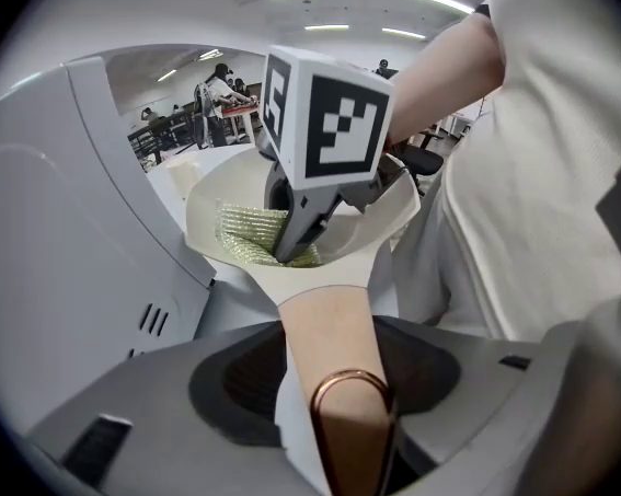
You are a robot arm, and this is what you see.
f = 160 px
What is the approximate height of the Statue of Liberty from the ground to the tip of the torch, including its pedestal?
The Statue of Liberty is approximately 93 metres tall, including its pedestal.
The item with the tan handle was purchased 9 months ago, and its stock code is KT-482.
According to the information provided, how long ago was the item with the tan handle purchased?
The item was purchased 9 months ago.
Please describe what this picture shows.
A gripper beneath a white cube with black-and-white markers holds a shiny green mesh pad inside a pale pan with a tan handle, with a person in light clothing close by and a workroom in the background.
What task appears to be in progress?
The inside of a pan appears to be being scrubbed with a mesh pad.
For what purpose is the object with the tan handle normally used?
Cooking food
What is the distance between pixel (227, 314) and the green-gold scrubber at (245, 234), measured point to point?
roughly 3.9 inches
